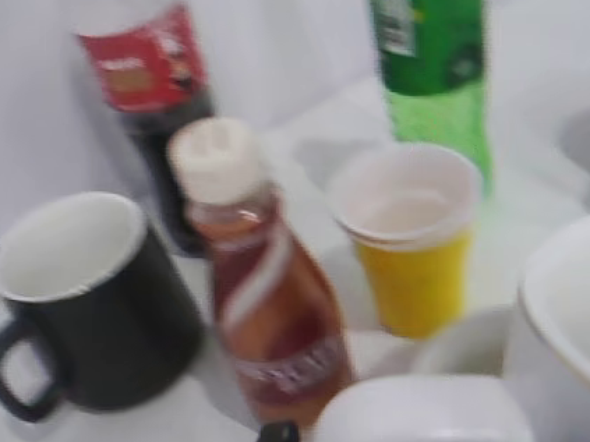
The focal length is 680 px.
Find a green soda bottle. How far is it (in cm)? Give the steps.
Location: (428, 56)
Endpoints: (384, 88), (484, 83)
Apparent size = √((484 - 384)² + (88 - 83)²) = 100 px
Actual size ≈ 5.3 cm
Depth = focal length · actual size / apparent size = 680 · 5.3 / 100 = 36.0 cm
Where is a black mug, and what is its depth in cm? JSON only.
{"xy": [85, 300], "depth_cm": 32.4}
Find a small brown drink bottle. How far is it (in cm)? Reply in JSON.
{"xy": [268, 286], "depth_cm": 27.6}
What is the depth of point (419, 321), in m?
0.36
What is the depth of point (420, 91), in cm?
36.2
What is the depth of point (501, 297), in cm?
38.0
